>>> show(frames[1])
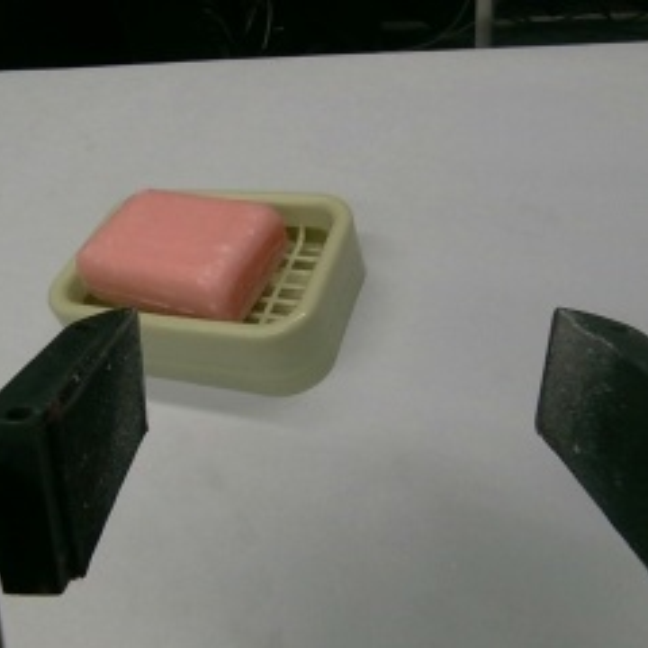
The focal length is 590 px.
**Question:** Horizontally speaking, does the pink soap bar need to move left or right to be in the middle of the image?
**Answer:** right

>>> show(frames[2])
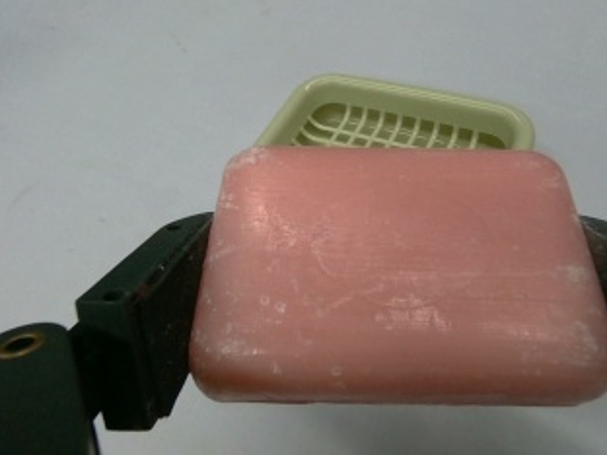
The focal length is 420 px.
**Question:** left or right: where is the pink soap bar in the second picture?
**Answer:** right

